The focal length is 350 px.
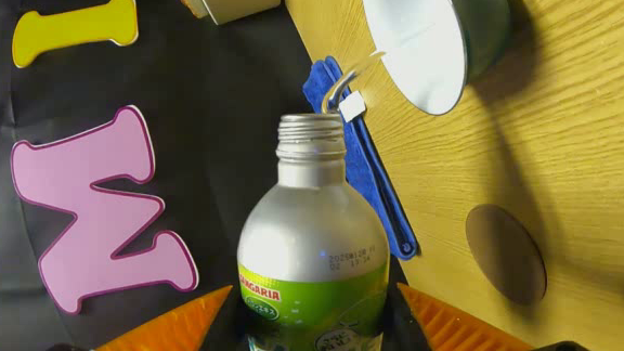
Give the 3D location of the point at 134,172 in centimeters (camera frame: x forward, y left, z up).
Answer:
(49.6, 27.8, -0.2)

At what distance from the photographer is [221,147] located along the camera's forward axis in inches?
21.28

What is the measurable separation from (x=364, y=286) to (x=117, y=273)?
499mm

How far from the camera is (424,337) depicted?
0.093 m

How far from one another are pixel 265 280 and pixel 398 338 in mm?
51

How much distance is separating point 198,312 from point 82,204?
483 mm

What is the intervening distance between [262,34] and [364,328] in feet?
1.967

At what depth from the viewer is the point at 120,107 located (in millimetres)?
509

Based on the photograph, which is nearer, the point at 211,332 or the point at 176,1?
the point at 211,332

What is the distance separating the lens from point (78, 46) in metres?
0.502

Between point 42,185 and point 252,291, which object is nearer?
point 252,291

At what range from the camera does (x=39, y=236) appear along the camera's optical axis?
1.476 feet

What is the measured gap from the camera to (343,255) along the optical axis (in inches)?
4.07

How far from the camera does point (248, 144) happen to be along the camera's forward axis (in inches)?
21.63

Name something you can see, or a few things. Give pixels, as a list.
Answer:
- teacup (433, 26)
- round dark coaster (506, 254)

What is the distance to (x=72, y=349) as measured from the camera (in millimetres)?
70

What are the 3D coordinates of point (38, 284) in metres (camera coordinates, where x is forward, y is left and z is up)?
(0.445, 0.477, -0.240)
